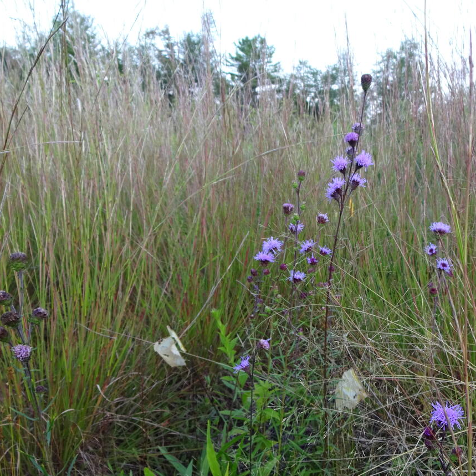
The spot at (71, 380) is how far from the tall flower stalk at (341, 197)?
50.2 cm

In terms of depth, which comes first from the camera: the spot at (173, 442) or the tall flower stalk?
The tall flower stalk

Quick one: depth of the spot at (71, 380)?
97.1 cm

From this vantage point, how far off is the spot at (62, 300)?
104.2 cm

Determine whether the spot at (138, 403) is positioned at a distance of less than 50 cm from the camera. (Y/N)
N

